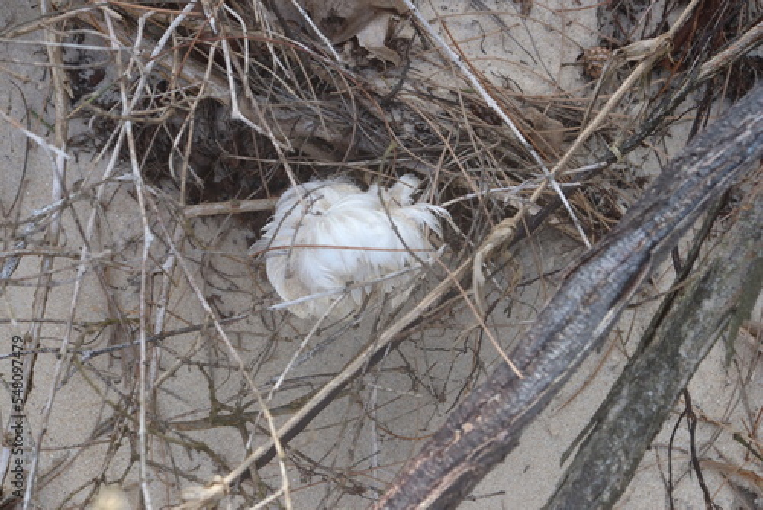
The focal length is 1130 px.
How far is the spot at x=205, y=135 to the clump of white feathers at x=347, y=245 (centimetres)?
19.9 cm
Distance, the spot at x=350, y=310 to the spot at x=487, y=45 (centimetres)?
29.5 cm
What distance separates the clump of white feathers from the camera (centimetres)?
88.8 cm
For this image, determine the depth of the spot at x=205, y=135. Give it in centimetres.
100.4 cm
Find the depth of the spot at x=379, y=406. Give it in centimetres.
101.7 cm
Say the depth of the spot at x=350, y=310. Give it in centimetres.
93.6 cm
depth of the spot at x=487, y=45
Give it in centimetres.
105.2 cm
